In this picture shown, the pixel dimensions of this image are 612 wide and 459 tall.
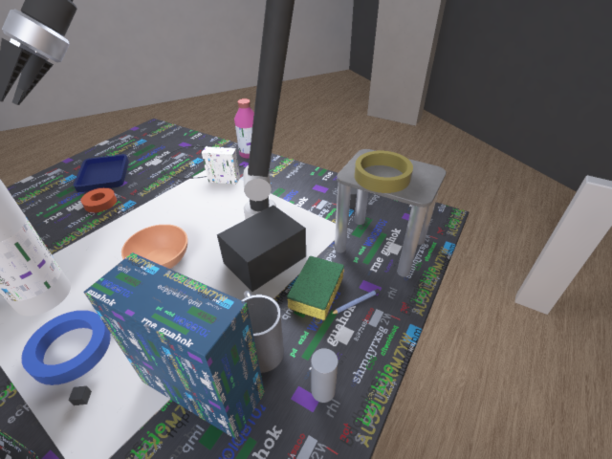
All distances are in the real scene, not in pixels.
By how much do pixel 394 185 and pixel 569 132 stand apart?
7.204 ft

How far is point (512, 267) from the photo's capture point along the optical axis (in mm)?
1742

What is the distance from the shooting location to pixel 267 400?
49.2cm

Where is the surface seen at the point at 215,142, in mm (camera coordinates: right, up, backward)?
(-268, 259, -1061)

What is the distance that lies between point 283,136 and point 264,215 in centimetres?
225.6

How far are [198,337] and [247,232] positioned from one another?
0.32 metres

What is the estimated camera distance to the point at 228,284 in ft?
2.12

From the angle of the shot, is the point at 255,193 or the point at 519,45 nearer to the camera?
the point at 255,193

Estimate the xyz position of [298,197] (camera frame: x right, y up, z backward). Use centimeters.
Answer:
(-1.7, 7.6, -84.6)

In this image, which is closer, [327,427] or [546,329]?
[327,427]

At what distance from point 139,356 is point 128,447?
125 mm

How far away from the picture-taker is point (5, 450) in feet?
1.24

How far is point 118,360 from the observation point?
1.757ft

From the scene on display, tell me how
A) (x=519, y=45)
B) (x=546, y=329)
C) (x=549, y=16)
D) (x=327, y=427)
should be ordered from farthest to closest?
(x=519, y=45), (x=549, y=16), (x=546, y=329), (x=327, y=427)

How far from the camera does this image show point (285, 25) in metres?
0.53

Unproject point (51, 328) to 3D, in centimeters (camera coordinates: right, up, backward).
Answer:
(-39.2, -15.2, -55.2)

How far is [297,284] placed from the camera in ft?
1.98

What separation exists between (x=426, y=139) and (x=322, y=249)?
2343 mm

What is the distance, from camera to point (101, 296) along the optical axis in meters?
0.37

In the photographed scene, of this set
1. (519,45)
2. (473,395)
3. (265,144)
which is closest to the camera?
(265,144)

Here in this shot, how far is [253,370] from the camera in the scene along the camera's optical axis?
43.6 cm

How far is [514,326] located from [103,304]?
1.59 meters
